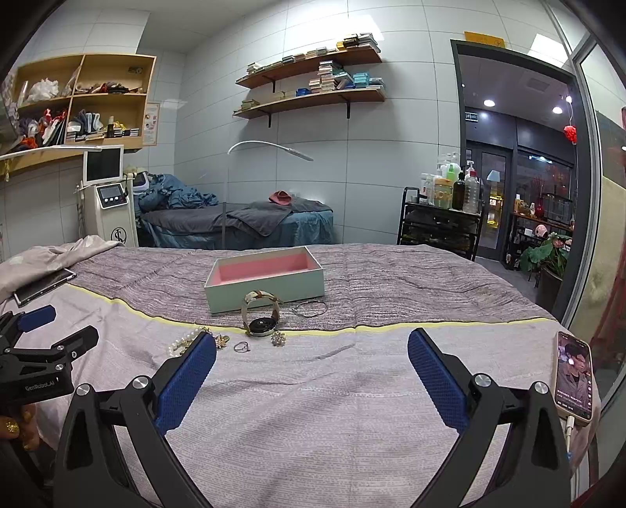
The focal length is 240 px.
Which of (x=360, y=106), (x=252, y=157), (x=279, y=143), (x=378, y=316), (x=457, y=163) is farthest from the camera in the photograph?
(x=252, y=157)

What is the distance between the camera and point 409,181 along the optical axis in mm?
1329

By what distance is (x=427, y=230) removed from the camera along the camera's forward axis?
0.912 meters

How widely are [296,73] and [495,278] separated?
1865mm

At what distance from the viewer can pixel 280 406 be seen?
7.11 inches

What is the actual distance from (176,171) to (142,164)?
48.2 cm

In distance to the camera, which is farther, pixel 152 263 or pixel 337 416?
pixel 152 263

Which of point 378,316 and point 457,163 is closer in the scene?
point 378,316

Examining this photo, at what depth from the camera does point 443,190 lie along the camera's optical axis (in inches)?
33.21

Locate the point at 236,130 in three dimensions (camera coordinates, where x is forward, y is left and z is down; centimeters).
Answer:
(188.7, 69.5, -121.8)

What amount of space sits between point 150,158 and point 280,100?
1936 mm

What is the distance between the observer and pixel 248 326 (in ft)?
1.007

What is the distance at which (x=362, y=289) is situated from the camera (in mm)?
419

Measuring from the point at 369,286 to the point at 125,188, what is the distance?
171.7cm

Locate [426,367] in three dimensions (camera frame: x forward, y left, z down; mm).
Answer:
(86, -48, 44)

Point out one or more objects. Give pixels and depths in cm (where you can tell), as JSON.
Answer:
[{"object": "silver ring", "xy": [241, 347]}, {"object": "wristwatch", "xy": [260, 317], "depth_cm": 35.7}, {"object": "small brooch", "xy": [279, 338], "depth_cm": 29.4}, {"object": "thin bangle", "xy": [309, 309]}, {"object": "phone", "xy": [573, 377]}]

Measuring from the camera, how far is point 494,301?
0.363 meters

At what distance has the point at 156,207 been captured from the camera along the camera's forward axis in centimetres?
177.2
